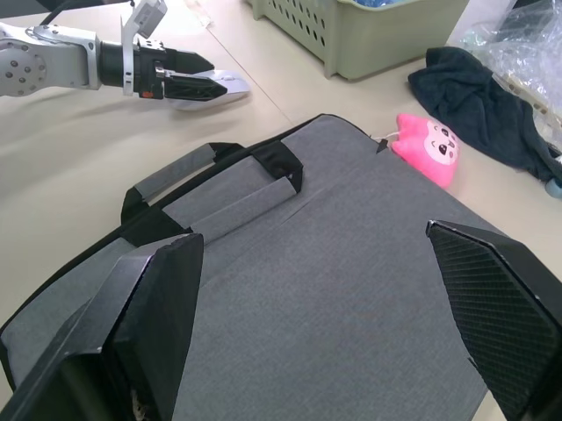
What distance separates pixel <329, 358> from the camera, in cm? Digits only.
24
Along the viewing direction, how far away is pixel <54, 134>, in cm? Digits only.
40
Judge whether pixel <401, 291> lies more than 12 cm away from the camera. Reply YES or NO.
YES
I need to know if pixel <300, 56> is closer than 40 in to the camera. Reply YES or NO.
YES
